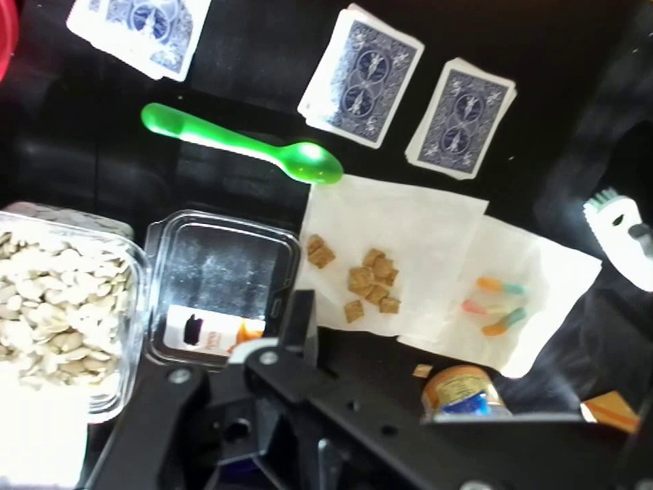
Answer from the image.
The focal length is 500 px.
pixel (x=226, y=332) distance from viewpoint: 499 millimeters
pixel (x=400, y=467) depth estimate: 74 millimeters
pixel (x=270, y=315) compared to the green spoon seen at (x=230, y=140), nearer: The green spoon seen at (x=230, y=140)
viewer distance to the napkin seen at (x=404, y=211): 456 millimeters
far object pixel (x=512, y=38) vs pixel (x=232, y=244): Pixel (x=232, y=244)
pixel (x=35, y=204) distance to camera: 419 millimeters
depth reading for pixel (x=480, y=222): 471 millimeters
